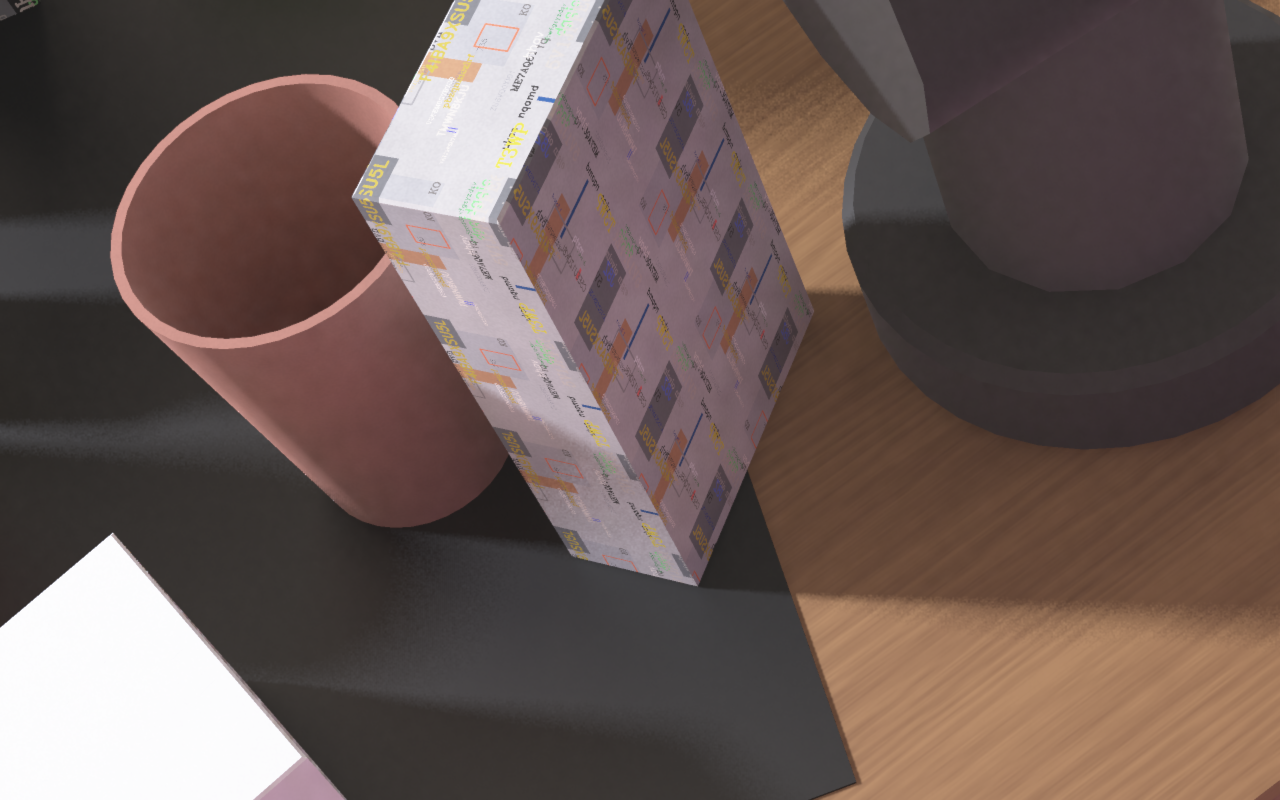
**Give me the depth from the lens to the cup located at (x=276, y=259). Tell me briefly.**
75.3 cm or so.

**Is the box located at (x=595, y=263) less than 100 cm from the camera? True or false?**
true

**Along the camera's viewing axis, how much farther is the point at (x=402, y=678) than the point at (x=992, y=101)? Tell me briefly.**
9.7 cm, approximately.

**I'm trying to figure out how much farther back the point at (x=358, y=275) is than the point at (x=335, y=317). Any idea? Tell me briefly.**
About 10.2 cm further away.

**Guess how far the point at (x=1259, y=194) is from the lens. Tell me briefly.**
The point at (x=1259, y=194) sits about 70.4 cm away.

